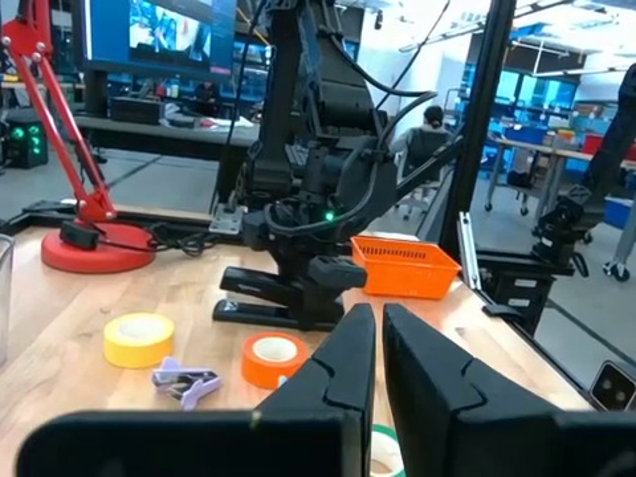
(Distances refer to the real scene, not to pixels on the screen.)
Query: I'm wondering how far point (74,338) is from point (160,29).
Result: They're about 97.4 cm apart.
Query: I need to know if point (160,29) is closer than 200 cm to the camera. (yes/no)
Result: yes
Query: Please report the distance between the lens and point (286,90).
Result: It's about 63.9 cm away.
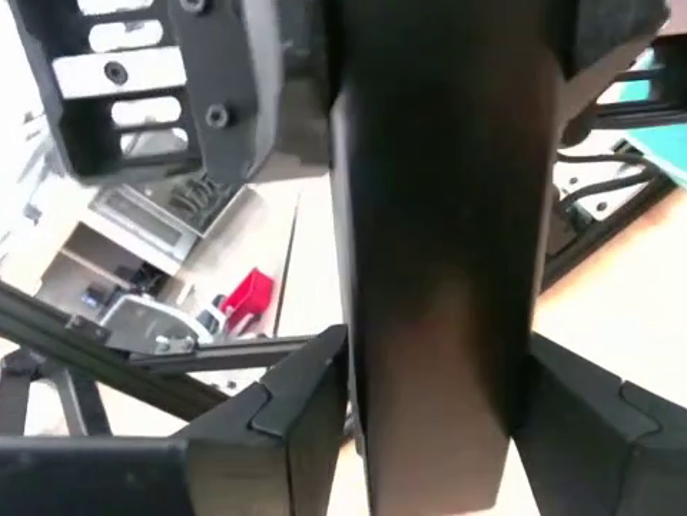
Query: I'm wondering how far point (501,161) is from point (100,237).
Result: They're about 524.1 cm apart.
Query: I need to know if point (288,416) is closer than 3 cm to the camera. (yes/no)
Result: no
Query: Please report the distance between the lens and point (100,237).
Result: It's about 472.1 cm away.
